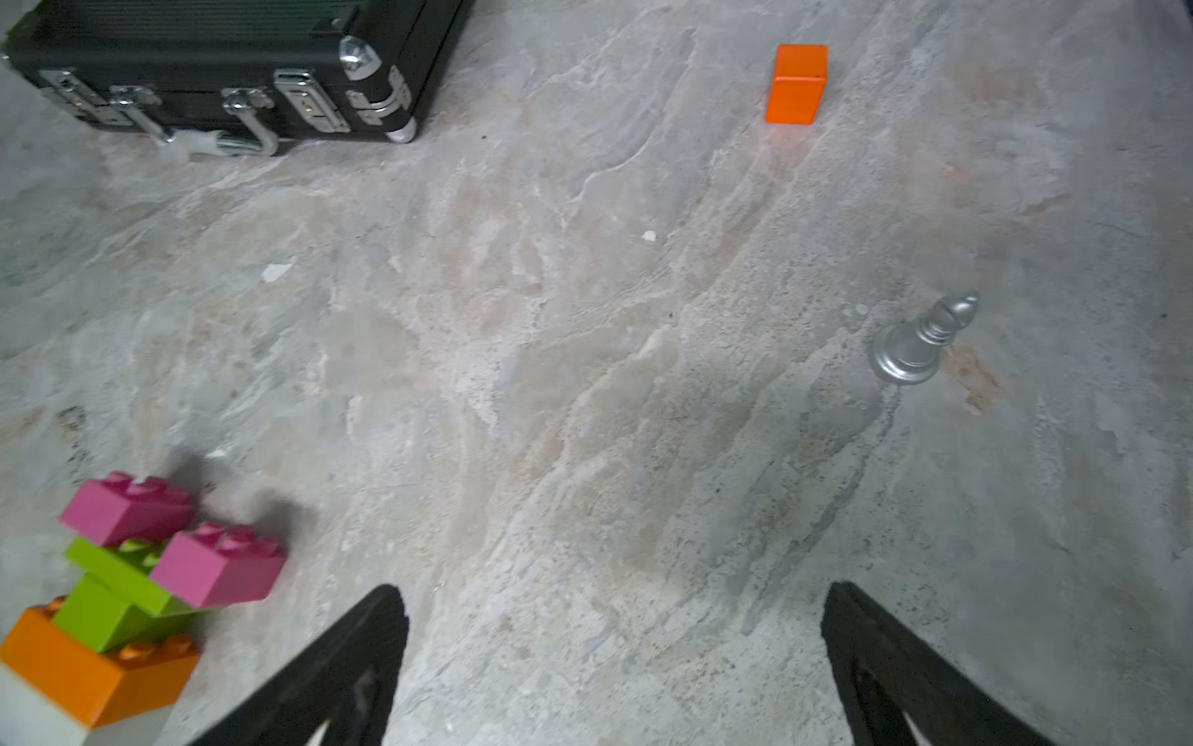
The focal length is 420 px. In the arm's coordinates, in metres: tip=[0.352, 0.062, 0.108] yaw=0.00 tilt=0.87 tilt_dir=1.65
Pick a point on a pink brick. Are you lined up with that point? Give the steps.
Pink brick: at (217, 566)
Going straight down, the gripper lands at: (628, 585)
Offset right in the picture ≈ -0.179 m
Offset up in the picture ≈ 0.005 m
Picture right, in the arm's axes = (cos(yaw), sin(yaw)) = (cos(0.00), sin(0.00)) = (1.000, 0.000)
Picture up, in the arm's axes = (-sin(yaw), cos(yaw)) = (0.000, 1.000)
Move = offset right × picture right + offset up × picture up = -0.179 × (1.000, 0.000) + 0.005 × (0.000, 1.000) = (-0.179, 0.005) m
New position = tip + move = (0.352, 0.062) + (-0.179, 0.005) = (0.173, 0.067) m
Length of the move = √((-0.179)² + 0.005²) = 0.179 m
Lined up (within 0.02 m)? 0.179 ≥ 0.02, so no
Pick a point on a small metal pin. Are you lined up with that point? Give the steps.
Small metal pin: at (905, 350)
Going straight down, the gripper lands at: (628, 585)
Offset right in the picture ≈ 0.134 m
Offset up in the picture ≈ 0.098 m
Picture right, in the arm's axes = (cos(yaw), sin(yaw)) = (cos(0.00), sin(0.00)) = (1.000, 0.000)
Picture up, in the arm's axes = (-sin(yaw), cos(yaw)) = (0.000, 1.000)
Move = offset right × picture right + offset up × picture up = 0.134 × (1.000, 0.000) + 0.098 × (0.000, 1.000) = (0.134, 0.098) m
New position = tip + move = (0.352, 0.062) + (0.134, 0.098) = (0.486, 0.160) m
Length of the move = √(0.134² + 0.098²) = 0.166 m
Lined up (within 0.02 m)? 0.166 ≥ 0.02, so no
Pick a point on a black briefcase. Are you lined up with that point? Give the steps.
Black briefcase: at (225, 76)
Going straight down, the gripper lands at: (628, 585)
Offset right in the picture ≈ -0.264 m
Offset up in the picture ≈ 0.281 m
Picture right, in the arm's axes = (cos(yaw), sin(yaw)) = (cos(0.00), sin(0.00)) = (1.000, 0.000)
Picture up, in the arm's axes = (-sin(yaw), cos(yaw)) = (0.000, 1.000)
Move = offset right × picture right + offset up × picture up = -0.264 × (1.000, 0.000) + 0.281 × (0.000, 1.000) = (-0.264, 0.281) m
New position = tip + move = (0.352, 0.062) + (-0.264, 0.281) = (0.088, 0.343) m
Length of the move = √((-0.264)² + 0.281²) = 0.386 m
Lined up (within 0.02 m)? 0.386 ≥ 0.02, so no
